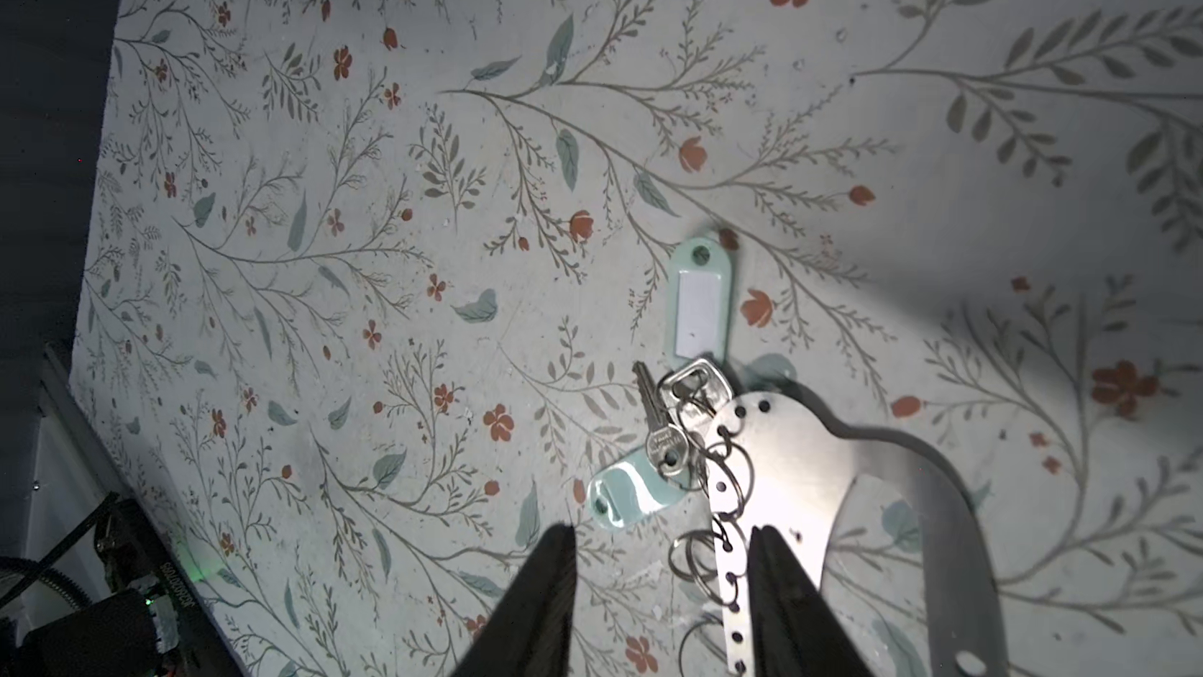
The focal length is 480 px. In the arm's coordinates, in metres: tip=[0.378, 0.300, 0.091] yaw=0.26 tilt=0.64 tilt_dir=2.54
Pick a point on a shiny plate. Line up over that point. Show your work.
Shiny plate: at (789, 467)
Spot straight below the gripper: (755, 435)
Gap right in the image ≈ 0.011 m
Gap up in the image ≈ -0.009 m
Image right, in the arm's axes = (cos(yaw), sin(yaw)) = (cos(0.26), sin(0.26)) = (0.966, 0.257)
Image up, in the arm's axes = (-sin(yaw), cos(yaw)) = (-0.257, 0.966)
Move = gap right × image right + gap up × image up = 0.011 × (0.966, 0.257) + (-0.009) × (-0.257, 0.966) = (0.013, -0.006) m
Goal = tip + move = (0.378, 0.300) + (0.013, -0.006) = (0.391, 0.294) m
Length of the move = √(0.013² + (-0.006)²) = 0.014 m
Lined up already (within 0.02 m)? 0.014 < 0.02, so yes
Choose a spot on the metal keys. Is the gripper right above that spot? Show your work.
Metal keys: at (666, 434)
Spot straight below the gripper: (755, 435)
Gap right in the image ≈ -0.035 m
Gap up in the image ≈ -0.005 m
Image right, in the arm's axes = (cos(yaw), sin(yaw)) = (cos(0.26), sin(0.26)) = (0.966, 0.257)
Image up, in the arm's axes = (-sin(yaw), cos(yaw)) = (-0.257, 0.966)
Move = gap right × image right + gap up × image up = -0.035 × (0.966, 0.257) + (-0.005) × (-0.257, 0.966) = (-0.033, -0.014) m
Goal = tip + move = (0.378, 0.300) + (-0.033, -0.014) = (0.345, 0.286) m
Length of the move = √((-0.033)² + (-0.014)²) = 0.036 m
Lined up (within 0.02 m)? 0.036 ≥ 0.02, so no
